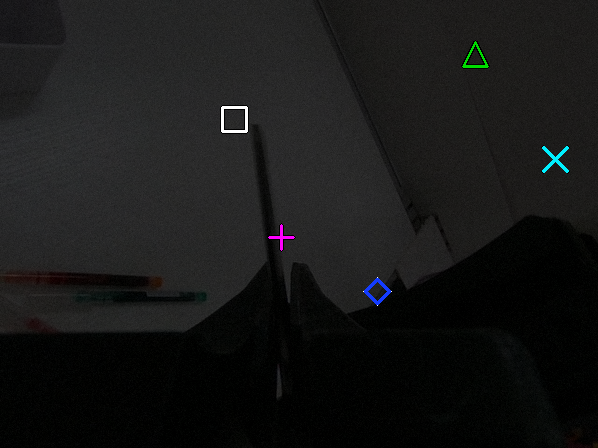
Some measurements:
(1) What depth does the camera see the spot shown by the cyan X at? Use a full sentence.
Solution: The spot shown by the cyan X sits 58.7 centimetres from the camera.
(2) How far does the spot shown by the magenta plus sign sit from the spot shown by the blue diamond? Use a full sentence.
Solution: Going straight from the spot shown by the blue diamond to the spot shown by the magenta plus sign covers 20.8 centimetres.
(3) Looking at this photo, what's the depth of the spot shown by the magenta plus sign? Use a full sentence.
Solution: The depth of the spot shown by the magenta plus sign is 44.5 centimetres.
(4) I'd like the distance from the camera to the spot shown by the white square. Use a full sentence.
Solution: The spot shown by the white square appears at a camera distance of 42.3 centimetres.
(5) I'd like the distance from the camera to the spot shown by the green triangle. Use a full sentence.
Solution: The photo places the spot shown by the green triangle at a depth of 57.2 centimetres.
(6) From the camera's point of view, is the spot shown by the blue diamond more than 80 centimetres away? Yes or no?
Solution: no
